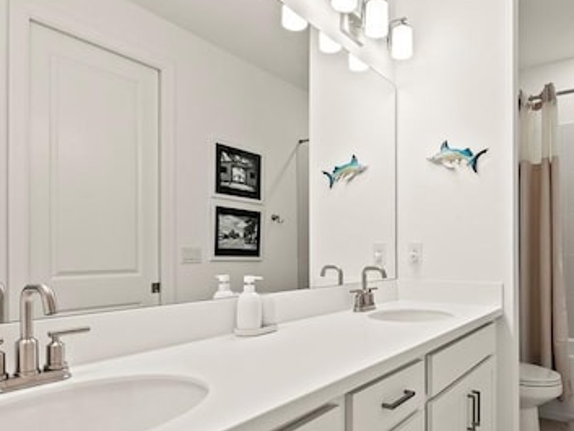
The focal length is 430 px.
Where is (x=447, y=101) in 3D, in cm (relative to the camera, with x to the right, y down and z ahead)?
(78, -54, 200)

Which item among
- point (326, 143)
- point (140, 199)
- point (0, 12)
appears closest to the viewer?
point (0, 12)

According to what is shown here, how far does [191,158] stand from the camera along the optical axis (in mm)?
1247

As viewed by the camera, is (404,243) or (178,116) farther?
(404,243)

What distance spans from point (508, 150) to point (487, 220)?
32cm

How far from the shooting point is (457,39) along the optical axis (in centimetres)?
199

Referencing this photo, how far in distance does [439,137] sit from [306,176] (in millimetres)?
780

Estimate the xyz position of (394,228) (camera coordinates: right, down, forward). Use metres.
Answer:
(0.55, 0.07, 2.10)

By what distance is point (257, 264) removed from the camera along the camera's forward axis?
4.67 ft

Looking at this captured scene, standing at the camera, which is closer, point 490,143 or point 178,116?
point 178,116

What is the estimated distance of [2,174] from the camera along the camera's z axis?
0.91 m

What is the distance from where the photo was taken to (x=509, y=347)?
172 cm

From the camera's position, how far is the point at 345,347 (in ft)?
3.45

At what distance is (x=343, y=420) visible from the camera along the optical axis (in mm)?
821

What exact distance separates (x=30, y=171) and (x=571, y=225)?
3.38 metres

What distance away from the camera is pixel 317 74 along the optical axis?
175 centimetres

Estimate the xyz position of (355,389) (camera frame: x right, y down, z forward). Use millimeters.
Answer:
(145, 361, 850)

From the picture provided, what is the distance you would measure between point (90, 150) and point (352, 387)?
0.76 m

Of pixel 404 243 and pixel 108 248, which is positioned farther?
pixel 404 243

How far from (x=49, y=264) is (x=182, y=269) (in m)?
0.33

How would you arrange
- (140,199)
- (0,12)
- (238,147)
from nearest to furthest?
1. (0,12)
2. (140,199)
3. (238,147)

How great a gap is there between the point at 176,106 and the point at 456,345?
1093 mm

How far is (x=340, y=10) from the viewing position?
1805 millimetres
